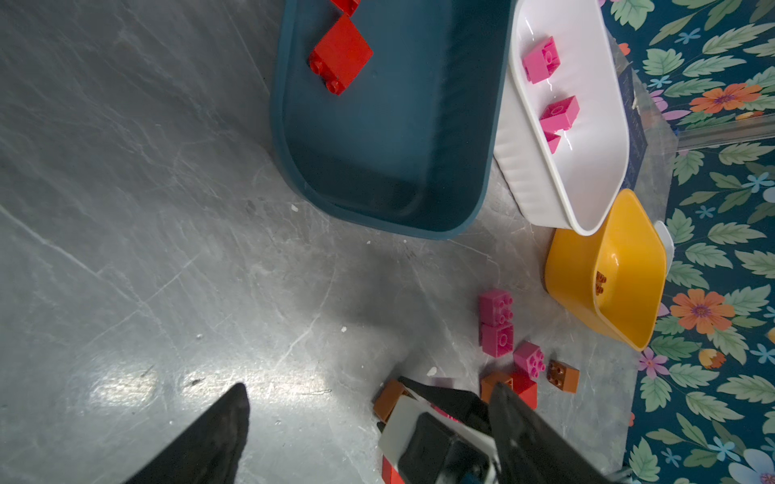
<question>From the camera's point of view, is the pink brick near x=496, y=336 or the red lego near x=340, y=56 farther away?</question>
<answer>the pink brick</answer>
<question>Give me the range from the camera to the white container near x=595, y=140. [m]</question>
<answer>0.357 m</answer>
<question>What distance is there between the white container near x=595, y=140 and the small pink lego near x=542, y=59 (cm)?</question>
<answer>13.2 cm</answer>
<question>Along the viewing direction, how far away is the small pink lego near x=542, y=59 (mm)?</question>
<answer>307 mm</answer>
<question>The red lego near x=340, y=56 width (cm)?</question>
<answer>4.2 cm</answer>
